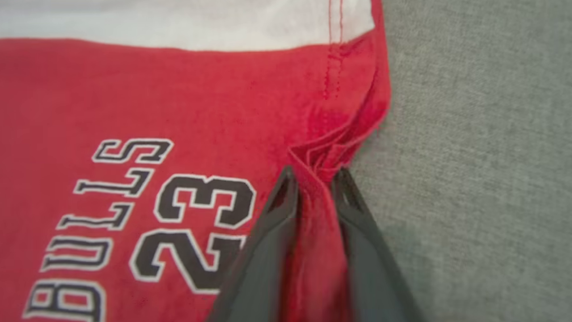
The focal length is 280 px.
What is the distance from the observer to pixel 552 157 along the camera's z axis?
0.285 ft

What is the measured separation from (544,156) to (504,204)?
0.075 ft

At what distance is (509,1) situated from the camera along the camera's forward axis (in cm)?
10.5

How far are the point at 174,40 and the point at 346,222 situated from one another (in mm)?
103

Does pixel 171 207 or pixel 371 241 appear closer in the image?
pixel 371 241

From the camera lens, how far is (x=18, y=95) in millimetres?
116

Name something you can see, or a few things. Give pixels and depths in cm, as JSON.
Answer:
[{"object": "garment", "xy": [111, 99], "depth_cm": 11.1}]

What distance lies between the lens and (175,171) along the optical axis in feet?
0.314

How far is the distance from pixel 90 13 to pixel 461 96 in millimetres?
161

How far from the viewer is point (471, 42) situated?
0.336 ft

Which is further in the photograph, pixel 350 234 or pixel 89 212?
pixel 89 212

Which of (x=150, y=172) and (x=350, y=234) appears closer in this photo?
(x=350, y=234)

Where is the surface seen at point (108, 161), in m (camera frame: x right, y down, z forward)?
(-0.062, 0.000, 0.101)

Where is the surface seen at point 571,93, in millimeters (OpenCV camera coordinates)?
(104, -24, 91)

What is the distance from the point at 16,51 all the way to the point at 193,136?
0.097m

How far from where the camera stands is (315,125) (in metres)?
0.095

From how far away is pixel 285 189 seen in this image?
85 millimetres

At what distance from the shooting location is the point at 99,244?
3.62 inches
